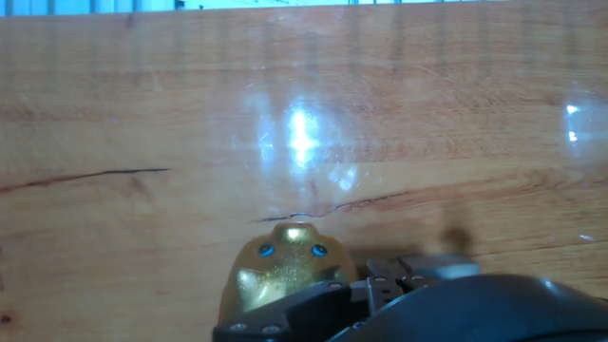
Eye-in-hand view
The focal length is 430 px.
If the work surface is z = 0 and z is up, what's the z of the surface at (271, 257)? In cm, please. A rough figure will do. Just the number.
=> 9
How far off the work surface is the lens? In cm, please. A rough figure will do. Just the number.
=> 45
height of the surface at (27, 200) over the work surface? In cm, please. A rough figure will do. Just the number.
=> 0
